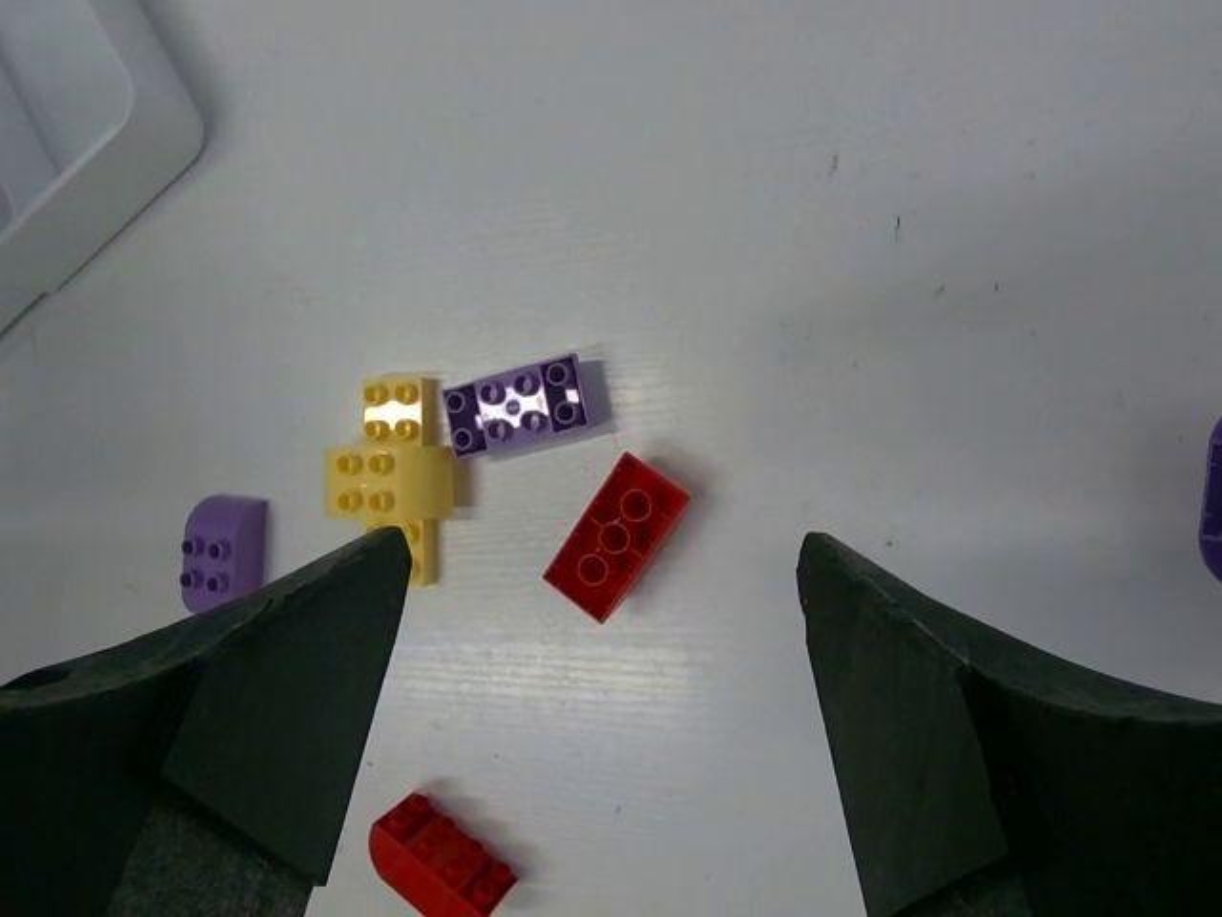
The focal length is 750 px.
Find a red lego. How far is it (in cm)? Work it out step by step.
Pixel: (634, 511)
Edges: (574, 601), (659, 474)
Span in the image = √((659 − 574)² + (601 − 474)²) = 153 px
Real span ≈ 6.3 cm
Depth = focal length × real span / span in the image = 750 × 6.3 / 153 = 30.9 cm
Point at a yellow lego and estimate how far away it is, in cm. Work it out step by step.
Pixel: (401, 402)
Edges: (400, 375), (400, 442)
Span in the image = 442 − 375 = 67 px
Real span ≈ 3.0 cm
Depth = focal length × real span / span in the image = 750 × 3.0 / 67 = 33.6 cm
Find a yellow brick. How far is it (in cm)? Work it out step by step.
Pixel: (388, 482)
Edges: (325, 484), (453, 484)
Span in the image = 453 − 325 = 128 px
Real span ≈ 5.8 cm
Depth = focal length × real span / span in the image = 750 × 5.8 / 128 = 34.0 cm
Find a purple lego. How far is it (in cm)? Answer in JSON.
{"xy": [226, 526], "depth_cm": 35.8}
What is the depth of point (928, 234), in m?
0.289
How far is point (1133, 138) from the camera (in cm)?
26.9
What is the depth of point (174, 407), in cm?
38.8
